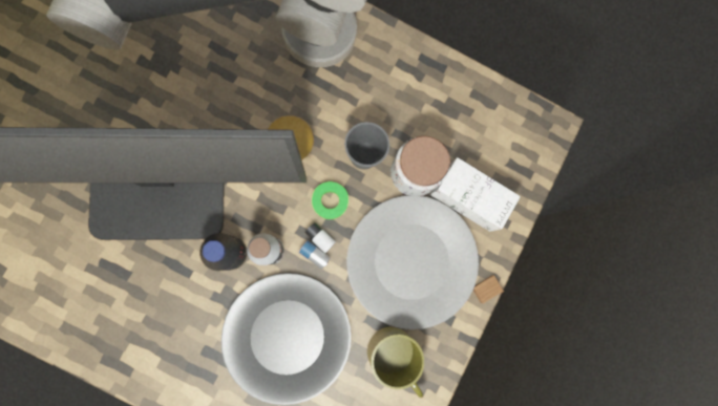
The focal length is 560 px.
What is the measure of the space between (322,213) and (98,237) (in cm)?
37.3

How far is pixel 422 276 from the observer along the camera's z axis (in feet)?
3.230

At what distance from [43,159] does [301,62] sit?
1.559ft

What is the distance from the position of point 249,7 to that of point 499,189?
55.3 centimetres

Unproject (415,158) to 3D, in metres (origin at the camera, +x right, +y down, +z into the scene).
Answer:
(0.090, -0.070, 0.892)

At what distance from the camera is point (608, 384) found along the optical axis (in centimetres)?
100.5

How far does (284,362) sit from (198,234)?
0.855 feet

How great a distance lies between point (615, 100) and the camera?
6.620 ft

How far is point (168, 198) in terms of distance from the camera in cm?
97.4

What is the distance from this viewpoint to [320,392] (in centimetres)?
94.2

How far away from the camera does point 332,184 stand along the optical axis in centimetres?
98.0

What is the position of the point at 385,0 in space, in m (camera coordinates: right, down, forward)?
(0.097, -0.729, 2.018)

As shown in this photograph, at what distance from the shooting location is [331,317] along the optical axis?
0.963 metres

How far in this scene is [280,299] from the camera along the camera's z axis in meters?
0.968

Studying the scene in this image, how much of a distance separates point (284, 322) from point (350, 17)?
0.545m

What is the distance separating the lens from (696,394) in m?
0.780

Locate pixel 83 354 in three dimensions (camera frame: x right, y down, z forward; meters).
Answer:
(-0.450, 0.247, 0.950)

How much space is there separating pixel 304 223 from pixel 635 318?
63.4cm
